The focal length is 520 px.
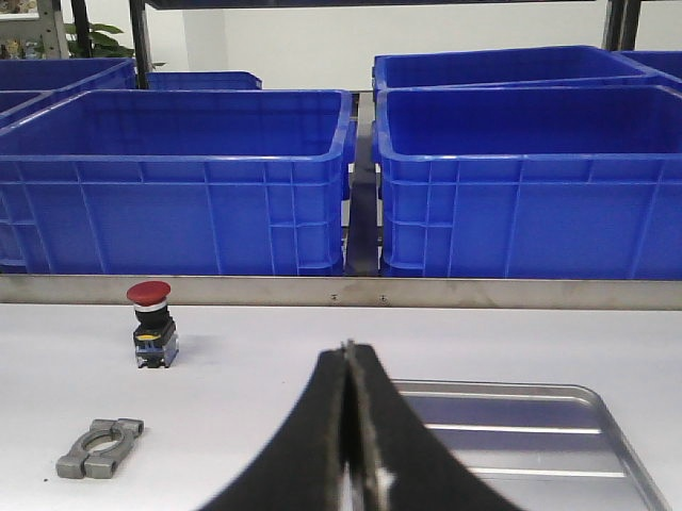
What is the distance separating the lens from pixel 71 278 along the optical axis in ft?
2.04

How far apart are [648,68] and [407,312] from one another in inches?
23.90

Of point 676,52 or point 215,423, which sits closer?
point 215,423

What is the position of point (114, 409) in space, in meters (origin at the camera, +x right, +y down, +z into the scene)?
(-0.186, 0.139, 0.442)

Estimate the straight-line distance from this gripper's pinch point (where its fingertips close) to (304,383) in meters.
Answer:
0.37

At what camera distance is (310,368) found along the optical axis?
49.0cm

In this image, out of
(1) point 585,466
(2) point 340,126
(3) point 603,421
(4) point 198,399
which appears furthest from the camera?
(2) point 340,126

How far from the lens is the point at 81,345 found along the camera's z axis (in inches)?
21.18

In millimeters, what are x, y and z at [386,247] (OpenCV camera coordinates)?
(57, 5, 612)

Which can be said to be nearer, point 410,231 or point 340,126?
point 410,231

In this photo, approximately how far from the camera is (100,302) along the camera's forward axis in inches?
24.84

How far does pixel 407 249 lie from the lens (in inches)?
23.16

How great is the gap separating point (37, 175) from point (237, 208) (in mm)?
215

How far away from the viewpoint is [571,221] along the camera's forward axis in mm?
558

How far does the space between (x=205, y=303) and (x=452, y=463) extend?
579 mm

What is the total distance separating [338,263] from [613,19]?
1937 mm

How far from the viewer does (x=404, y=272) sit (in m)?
0.60

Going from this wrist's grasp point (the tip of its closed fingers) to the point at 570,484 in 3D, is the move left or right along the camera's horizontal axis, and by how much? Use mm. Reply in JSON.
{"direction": "right", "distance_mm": 153}

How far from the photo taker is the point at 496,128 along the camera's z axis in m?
0.81

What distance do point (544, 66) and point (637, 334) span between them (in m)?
0.70

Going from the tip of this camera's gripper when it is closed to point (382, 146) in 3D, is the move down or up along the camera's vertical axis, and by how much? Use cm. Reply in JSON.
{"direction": "up", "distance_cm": 13.7}

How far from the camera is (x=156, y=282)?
0.50 metres

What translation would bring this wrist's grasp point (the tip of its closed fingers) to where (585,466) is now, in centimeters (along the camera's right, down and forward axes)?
(16.9, 12.4, 25.2)

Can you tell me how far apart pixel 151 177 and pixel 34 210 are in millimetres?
147

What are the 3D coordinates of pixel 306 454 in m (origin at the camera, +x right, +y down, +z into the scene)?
(-0.004, 0.030, 0.074)

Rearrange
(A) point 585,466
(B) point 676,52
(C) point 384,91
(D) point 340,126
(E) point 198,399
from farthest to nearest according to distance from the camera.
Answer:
(B) point 676,52, (C) point 384,91, (D) point 340,126, (E) point 198,399, (A) point 585,466

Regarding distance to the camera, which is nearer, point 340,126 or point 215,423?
point 215,423
